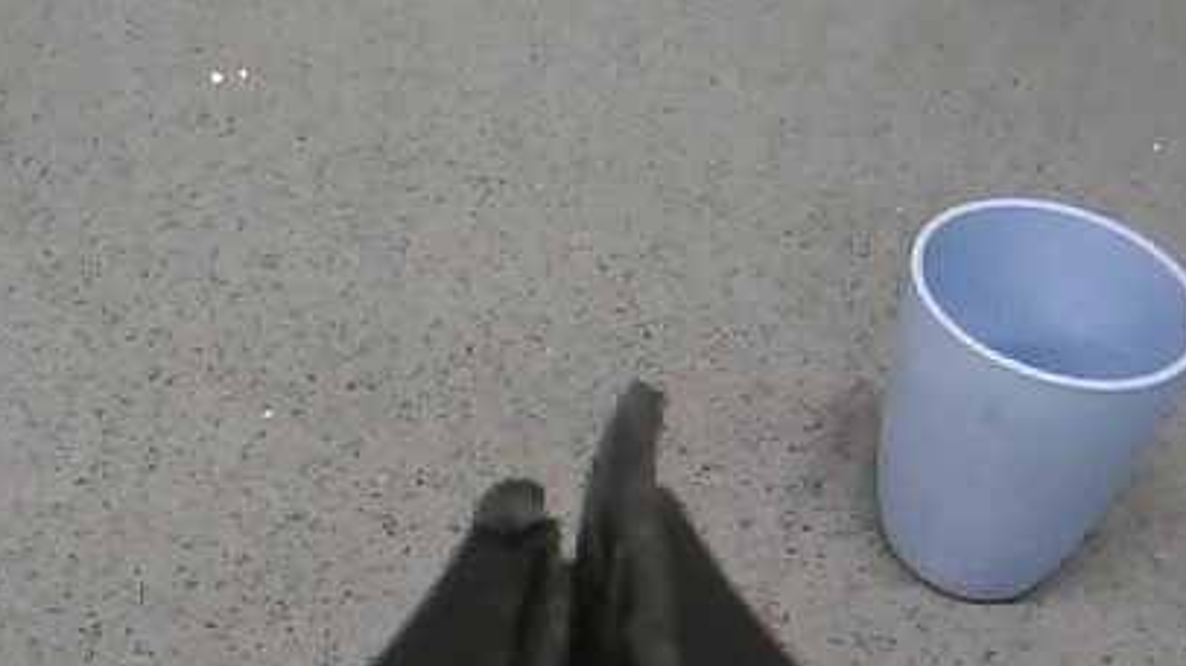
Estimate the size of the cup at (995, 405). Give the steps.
Real span ≈ 11.9 cm
Opposite edges: (902, 563), (1106, 218)
Span in pixels = √((1106 - 902)² + (563 - 218)²) = 401 px
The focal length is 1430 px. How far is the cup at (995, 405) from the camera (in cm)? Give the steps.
Depth = focal length · real span / span in pixels = 1430 · 11.9 / 401 = 42.4 cm
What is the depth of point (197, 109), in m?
0.607
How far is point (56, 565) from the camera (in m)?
0.421
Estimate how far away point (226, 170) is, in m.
0.575
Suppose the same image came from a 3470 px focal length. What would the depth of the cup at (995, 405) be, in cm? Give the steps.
Depth = focal length · real span / span in pixels = 3470 · 11.9 / 401 = 103.0 cm
